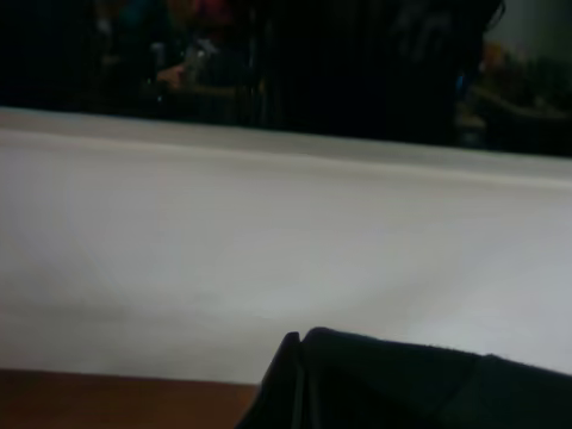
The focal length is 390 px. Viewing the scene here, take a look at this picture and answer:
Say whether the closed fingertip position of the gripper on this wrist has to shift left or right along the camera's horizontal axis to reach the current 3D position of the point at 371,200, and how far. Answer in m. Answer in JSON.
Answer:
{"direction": "right", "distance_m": 0.094}

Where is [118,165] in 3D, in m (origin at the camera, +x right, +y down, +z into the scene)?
(-0.187, -0.055, 0.444)

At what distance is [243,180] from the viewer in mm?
444

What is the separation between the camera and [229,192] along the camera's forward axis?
45.2 cm

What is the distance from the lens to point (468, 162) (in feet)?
1.40

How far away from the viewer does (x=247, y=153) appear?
431mm

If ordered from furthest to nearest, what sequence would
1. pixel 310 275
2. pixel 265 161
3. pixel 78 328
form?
pixel 78 328 → pixel 310 275 → pixel 265 161

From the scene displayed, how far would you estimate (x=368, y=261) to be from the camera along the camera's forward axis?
0.49 meters

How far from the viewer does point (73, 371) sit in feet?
1.99

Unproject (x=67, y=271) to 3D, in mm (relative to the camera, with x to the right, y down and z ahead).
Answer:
(-283, 73, 517)

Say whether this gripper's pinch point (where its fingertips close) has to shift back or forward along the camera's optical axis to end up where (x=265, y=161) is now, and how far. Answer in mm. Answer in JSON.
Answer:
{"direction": "forward", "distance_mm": 338}

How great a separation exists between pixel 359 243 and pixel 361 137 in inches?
5.07

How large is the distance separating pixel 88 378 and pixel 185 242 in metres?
0.30

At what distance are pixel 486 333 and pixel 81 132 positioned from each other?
0.58m

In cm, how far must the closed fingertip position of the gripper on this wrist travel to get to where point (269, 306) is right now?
44.5

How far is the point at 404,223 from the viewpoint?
0.46m

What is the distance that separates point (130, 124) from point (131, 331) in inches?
11.74

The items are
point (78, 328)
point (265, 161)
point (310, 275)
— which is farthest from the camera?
point (78, 328)

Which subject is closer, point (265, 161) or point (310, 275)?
point (265, 161)

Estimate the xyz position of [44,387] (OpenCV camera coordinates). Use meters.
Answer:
(-0.352, 0.253, 0.582)

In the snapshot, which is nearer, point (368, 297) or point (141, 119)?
point (141, 119)

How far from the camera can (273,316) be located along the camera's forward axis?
538 mm

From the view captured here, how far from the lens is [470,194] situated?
0.44 metres

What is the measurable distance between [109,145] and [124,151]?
0.057 ft

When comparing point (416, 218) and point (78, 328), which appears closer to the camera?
point (416, 218)

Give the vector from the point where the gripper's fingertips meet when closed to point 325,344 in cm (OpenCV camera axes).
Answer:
(0.3, -0.6, -1.2)

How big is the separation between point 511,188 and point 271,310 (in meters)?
0.34
